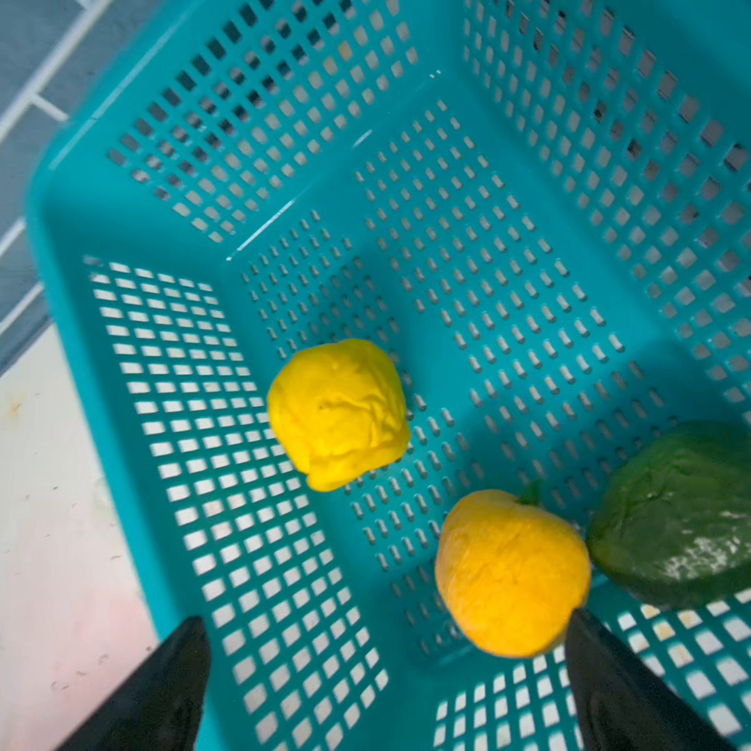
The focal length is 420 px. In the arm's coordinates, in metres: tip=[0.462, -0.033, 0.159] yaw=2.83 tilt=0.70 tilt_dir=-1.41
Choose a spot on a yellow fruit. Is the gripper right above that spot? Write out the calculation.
Yellow fruit: pixel (339, 413)
Spot straight below the gripper: (443, 561)
Error right in the picture ~ -0.047 m
Error up in the picture ~ 0.054 m
Picture right, in the arm's axes = (cos(yaw), sin(yaw)) = (cos(2.83), sin(2.83)) = (-0.952, 0.307)
Picture up, in the arm's axes = (-sin(yaw), cos(yaw)) = (-0.307, -0.952)
Move = error right * picture right + error up * picture up = -0.047 * (-0.952, 0.307) + 0.054 * (-0.307, -0.952) = (0.028, -0.066) m
Target = tip + move = (0.462, -0.033) + (0.028, -0.066) = (0.490, -0.099) m
Distance to move = sqrt(0.028**2 + (-0.066)**2) = 0.072 m
Lined up (within 0.02 m)? 0.072 >= 0.02, so no
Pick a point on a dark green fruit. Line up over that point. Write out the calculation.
Dark green fruit: pixel (699, 514)
Spot straight below the gripper: (443, 561)
Error right in the picture ~ 0.087 m
Error up in the picture ~ 0.017 m
Picture right, in the arm's axes = (cos(yaw), sin(yaw)) = (cos(2.83), sin(2.83)) = (-0.952, 0.307)
Picture up, in the arm's axes = (-sin(yaw), cos(yaw)) = (-0.307, -0.952)
Move = error right * picture right + error up * picture up = 0.087 * (-0.952, 0.307) + 0.017 * (-0.307, -0.952) = (-0.088, 0.011) m
Target = tip + move = (0.462, -0.033) + (-0.088, 0.011) = (0.374, -0.022) m
Distance to move = sqrt((-0.088)**2 + 0.011**2) = 0.089 m
Lined up already (within 0.02 m)? 0.089 >= 0.02, so no
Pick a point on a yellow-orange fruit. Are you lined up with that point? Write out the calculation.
Yellow-orange fruit: pixel (511, 572)
Spot straight below the gripper: (443, 561)
Error right in the picture ~ 0.025 m
Error up in the picture ~ 0.000 m
Picture right, in the arm's axes = (cos(yaw), sin(yaw)) = (cos(2.83), sin(2.83)) = (-0.952, 0.307)
Picture up, in the arm's axes = (-sin(yaw), cos(yaw)) = (-0.307, -0.952)
Move = error right * picture right + error up * picture up = 0.025 * (-0.952, 0.307) + 0.000 * (-0.307, -0.952) = (-0.024, 0.008) m
Target = tip + move = (0.462, -0.033) + (-0.024, 0.008) = (0.438, -0.025) m
Distance to move = sqrt((-0.024)**2 + 0.008**2) = 0.025 m
Lined up (within 0.02 m)? 0.025 >= 0.02, so no
